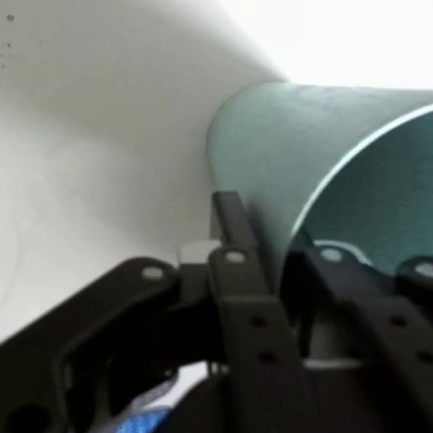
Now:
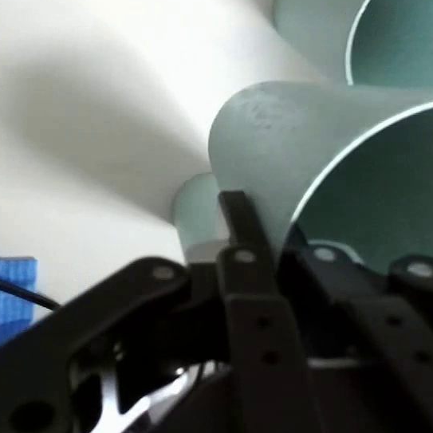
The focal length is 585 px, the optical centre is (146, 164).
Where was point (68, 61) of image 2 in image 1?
[193, 115]
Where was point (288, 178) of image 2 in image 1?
moved
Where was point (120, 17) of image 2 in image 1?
[264, 37]
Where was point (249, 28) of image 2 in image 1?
out of view
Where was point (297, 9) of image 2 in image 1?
out of view
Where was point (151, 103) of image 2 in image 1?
hidden
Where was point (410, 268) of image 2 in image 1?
on the gripper
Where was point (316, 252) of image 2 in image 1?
on the gripper
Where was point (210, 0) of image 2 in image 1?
out of view
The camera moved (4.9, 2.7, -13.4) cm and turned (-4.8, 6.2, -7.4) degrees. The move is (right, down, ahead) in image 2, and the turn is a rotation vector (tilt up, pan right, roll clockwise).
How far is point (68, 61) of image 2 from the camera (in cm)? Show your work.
Same point in image 1: (193, 115)
Lens distortion: small
With the camera's turn undone = (193, 115) rotated by (4.8, -6.2, 7.4) degrees = (139, 68)
Disparity in x = 139 − 68 = 71 px
Pixels from centre = 139 − 146 = -7 px
Depth = (focal length × move right − pixels from centre × move ahead) ÷ disparity = (585 × 4.9 − (-7) × (-13.4)) ÷ 71 = (2866.5 − 93.8) ÷ 71 = 2772.7 ÷ 71 = 39.1 cm
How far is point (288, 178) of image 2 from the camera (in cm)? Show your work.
Same point in image 1: it moved, so can't triangulate
Estimated depth ≈ 15.0 cm
